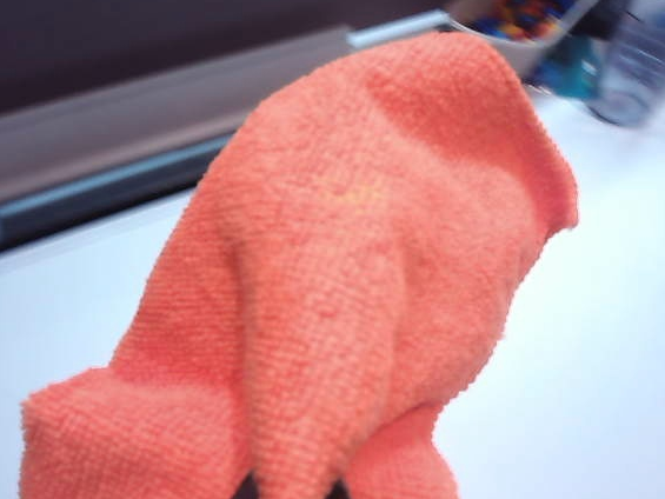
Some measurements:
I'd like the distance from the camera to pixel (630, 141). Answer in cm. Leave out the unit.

49.3

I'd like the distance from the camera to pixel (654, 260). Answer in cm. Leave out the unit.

40.1

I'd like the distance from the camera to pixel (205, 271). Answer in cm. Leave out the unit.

9.7

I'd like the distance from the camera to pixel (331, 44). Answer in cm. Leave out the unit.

52.0

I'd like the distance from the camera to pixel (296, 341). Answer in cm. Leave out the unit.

8.7

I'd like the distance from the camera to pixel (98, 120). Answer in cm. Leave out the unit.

46.1

